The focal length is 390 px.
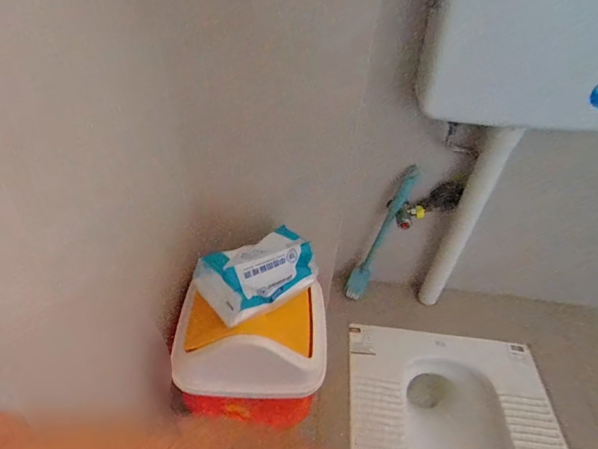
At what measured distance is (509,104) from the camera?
0.585 metres

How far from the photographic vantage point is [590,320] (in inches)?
35.82

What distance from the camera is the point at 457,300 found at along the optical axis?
109.3 centimetres

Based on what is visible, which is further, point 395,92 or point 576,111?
point 395,92

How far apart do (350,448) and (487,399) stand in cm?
37.9

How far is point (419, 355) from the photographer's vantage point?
1.012 metres

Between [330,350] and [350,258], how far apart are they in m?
0.269

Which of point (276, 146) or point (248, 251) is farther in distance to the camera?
point (276, 146)

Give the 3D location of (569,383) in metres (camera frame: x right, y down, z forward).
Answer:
(0.721, 0.423, 1.038)

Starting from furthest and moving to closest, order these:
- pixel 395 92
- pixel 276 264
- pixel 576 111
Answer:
pixel 395 92, pixel 276 264, pixel 576 111

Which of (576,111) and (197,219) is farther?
(197,219)

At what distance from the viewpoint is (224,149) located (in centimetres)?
103.1

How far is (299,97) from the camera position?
0.962 m

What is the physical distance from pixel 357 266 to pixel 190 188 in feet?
1.621

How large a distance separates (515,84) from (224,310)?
1.636 feet

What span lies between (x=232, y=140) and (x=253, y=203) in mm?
179

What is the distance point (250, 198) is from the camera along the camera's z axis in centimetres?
107.8

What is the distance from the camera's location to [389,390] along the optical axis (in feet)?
2.843

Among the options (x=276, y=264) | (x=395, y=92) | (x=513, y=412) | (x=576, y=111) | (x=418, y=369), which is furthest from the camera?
(x=418, y=369)

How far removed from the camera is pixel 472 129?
27.19 inches

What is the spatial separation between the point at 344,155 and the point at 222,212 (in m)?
0.372

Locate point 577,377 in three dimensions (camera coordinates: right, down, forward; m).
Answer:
(0.726, 0.399, 1.014)

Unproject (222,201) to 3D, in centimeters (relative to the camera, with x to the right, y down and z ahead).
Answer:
(-21.1, -6.2, 107.2)
